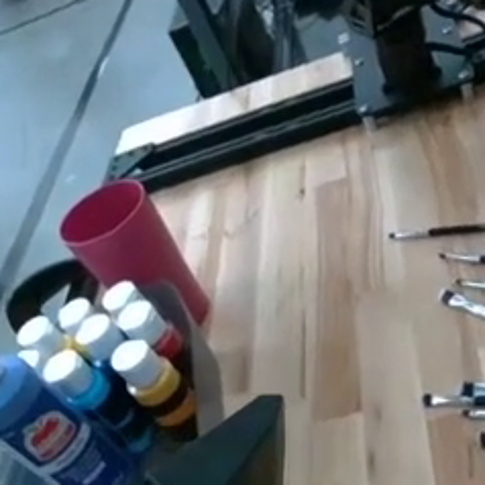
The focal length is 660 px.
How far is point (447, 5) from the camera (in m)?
0.738
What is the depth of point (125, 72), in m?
3.542
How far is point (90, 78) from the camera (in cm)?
365.5
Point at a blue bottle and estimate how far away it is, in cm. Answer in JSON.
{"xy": [5, 404], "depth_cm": 39.0}
